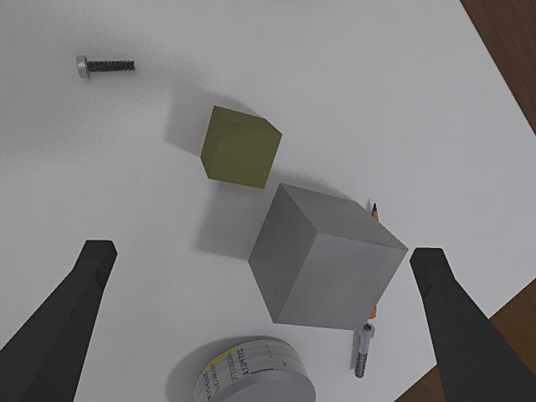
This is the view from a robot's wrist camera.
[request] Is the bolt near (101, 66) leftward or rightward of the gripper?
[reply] left
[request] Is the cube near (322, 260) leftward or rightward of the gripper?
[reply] right
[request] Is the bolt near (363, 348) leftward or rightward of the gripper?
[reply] right
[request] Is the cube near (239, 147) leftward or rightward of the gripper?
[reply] left
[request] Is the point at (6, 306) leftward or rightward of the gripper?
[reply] left
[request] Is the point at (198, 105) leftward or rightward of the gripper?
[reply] left
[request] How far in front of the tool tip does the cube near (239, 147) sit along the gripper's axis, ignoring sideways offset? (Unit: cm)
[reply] approximately 6.1 cm
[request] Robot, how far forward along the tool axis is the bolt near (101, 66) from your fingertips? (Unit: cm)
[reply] approximately 7.5 cm
